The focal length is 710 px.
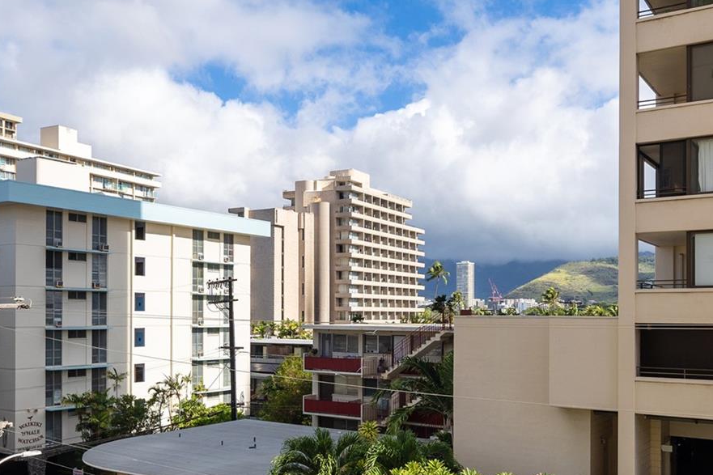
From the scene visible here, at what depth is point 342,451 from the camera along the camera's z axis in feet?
75.8

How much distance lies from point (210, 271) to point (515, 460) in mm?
39050

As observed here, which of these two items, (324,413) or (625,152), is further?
(324,413)

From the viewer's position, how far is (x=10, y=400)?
136ft

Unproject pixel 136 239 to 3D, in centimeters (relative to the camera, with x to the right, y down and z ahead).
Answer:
(-1661, 19, 5174)

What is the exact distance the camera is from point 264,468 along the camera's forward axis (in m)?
27.0

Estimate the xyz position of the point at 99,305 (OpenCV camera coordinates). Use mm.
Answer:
(-18324, 4853, 48558)

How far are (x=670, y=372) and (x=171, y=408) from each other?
36.2 meters

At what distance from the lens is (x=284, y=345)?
69124mm

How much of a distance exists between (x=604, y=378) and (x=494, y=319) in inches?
156

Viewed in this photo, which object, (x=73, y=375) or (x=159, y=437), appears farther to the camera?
(x=73, y=375)

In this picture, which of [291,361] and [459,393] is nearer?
[459,393]

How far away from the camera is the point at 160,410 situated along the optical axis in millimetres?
47871

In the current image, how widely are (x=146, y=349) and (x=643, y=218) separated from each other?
3877cm

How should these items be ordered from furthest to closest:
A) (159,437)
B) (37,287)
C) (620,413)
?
1. (37,287)
2. (159,437)
3. (620,413)

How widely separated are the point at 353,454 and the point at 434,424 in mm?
21212

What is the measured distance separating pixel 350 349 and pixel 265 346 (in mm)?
19150

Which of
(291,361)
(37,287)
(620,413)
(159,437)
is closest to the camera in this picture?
(620,413)

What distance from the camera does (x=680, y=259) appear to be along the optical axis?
1104 inches

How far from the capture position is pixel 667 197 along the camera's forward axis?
2264 cm

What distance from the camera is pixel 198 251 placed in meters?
57.5

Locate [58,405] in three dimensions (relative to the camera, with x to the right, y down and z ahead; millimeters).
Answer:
(-19591, 11081, 44212)

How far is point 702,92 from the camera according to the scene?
23094 mm
